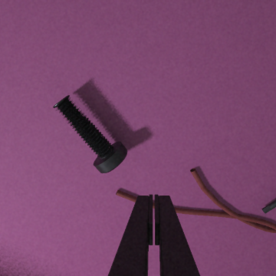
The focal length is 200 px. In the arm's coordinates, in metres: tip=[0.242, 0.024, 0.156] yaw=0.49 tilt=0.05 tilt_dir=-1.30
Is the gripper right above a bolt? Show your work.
Bolt: pixel (93, 137)
Spot straight below the gripper: (154, 127)
Error right in the picture: about -0.061 m
Error up in the picture: about 0.001 m
Picture right, in the arm's axes = (cos(yaw), sin(yaw)) = (cos(0.49), sin(0.49)) = (0.882, 0.471)
Picture up, in the arm's axes = (-sin(yaw), cos(yaw)) = (-0.471, 0.882)
Move = error right * picture right + error up * picture up = -0.061 * (0.882, 0.471) + 0.001 * (-0.471, 0.882) = (-0.054, -0.028) m
Goal = tip + move = (0.242, 0.024) + (-0.054, -0.028) = (0.188, -0.004) m
Length of the move = sqrt((-0.054)^2 + (-0.028)^2) = 0.061 m
Lined up (within 0.02 m)? 0.061 >= 0.02, so no
